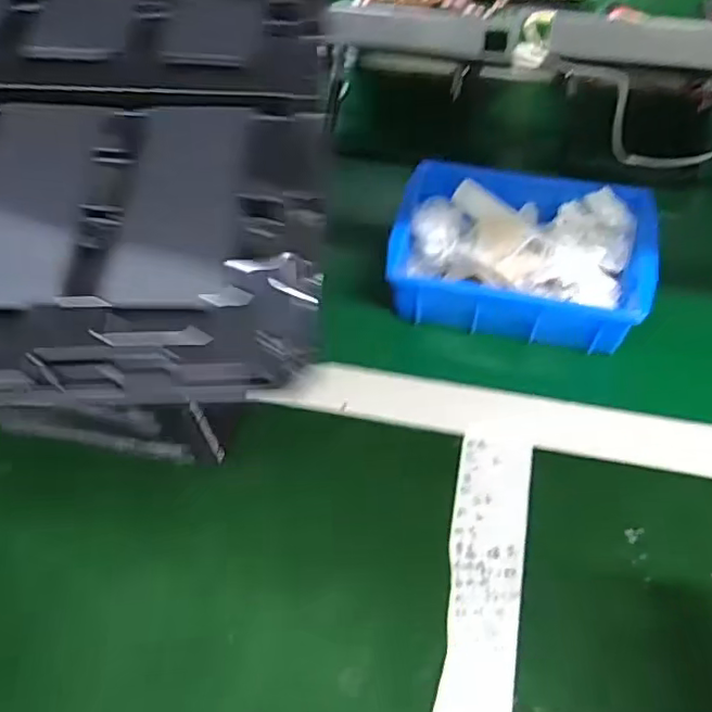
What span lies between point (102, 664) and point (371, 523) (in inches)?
7.93

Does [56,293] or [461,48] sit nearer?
[56,293]

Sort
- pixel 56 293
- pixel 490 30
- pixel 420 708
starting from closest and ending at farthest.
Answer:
pixel 56 293 < pixel 420 708 < pixel 490 30

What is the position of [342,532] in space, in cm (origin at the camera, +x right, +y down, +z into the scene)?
(-1.0, 12.7, 46.4)

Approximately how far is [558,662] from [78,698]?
1.018 feet

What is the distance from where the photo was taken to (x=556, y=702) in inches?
15.74

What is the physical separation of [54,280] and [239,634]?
303mm

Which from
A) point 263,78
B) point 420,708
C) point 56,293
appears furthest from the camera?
point 420,708

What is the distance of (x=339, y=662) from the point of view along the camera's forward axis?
0.420 meters

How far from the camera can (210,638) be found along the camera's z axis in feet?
1.424

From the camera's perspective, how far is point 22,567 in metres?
0.463

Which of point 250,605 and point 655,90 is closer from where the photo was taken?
point 250,605

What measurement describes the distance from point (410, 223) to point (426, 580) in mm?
277

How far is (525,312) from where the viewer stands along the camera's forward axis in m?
0.511

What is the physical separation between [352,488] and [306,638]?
10.7 cm

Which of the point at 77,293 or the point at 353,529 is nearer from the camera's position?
the point at 77,293

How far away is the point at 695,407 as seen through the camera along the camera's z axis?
0.592 metres

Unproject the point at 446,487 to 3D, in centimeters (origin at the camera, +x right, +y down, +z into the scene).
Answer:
(6.7, 9.8, 48.0)

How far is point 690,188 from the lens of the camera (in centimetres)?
76.8

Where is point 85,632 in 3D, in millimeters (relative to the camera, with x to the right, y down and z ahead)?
(-184, 188, 441)

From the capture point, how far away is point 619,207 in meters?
0.517

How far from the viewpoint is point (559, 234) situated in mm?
517

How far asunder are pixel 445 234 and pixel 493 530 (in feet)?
0.777
